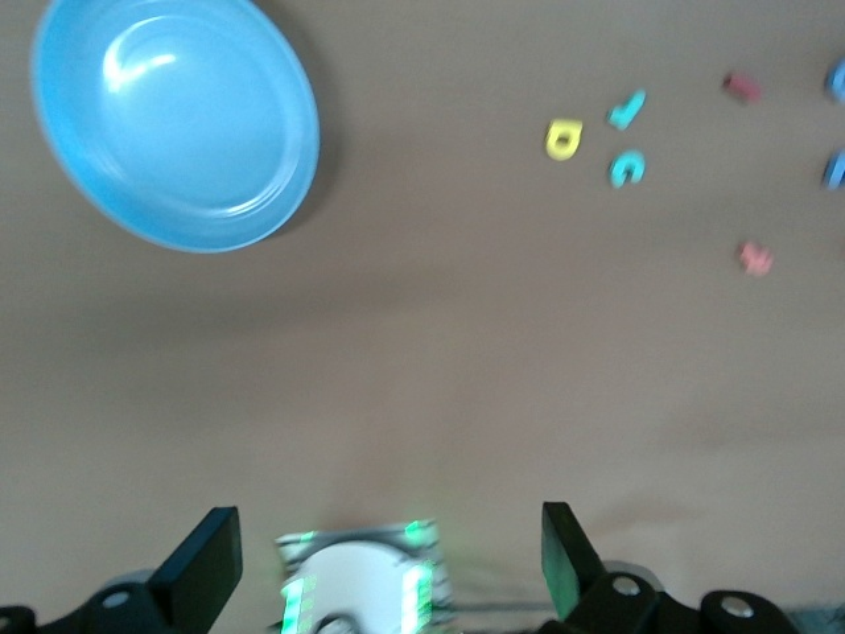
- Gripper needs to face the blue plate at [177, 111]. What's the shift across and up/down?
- Approximately 7.0 in left and 7.9 in up.
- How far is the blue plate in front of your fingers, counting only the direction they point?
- The blue plate: 9.3 in.
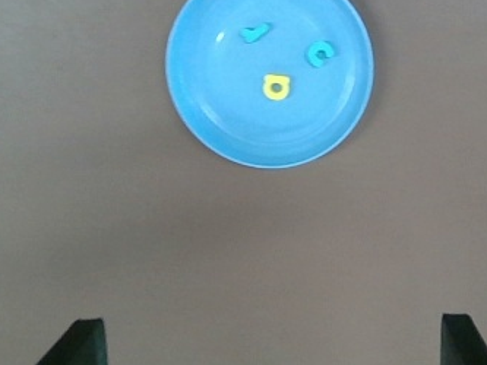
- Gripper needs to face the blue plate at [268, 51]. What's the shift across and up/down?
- Approximately 1.4 in left and 3.6 in up.
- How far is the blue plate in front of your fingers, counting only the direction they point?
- The blue plate: 15.8 in.
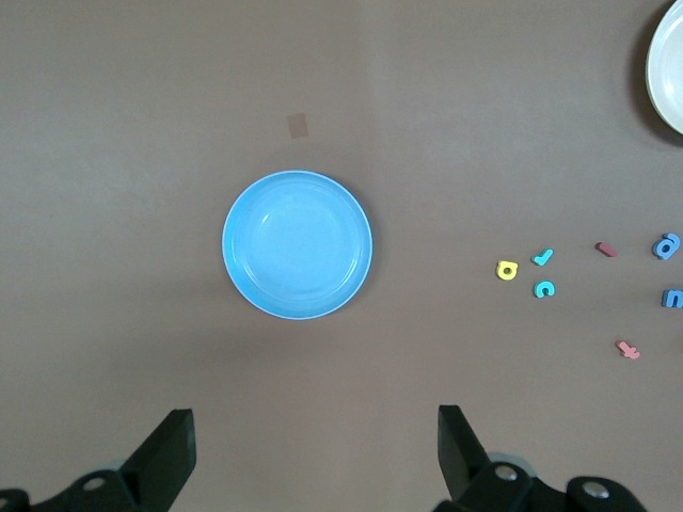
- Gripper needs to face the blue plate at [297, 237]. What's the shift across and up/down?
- Approximately 2.2 in left and 2.3 in up.
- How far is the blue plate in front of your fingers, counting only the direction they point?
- The blue plate: 15.8 in.
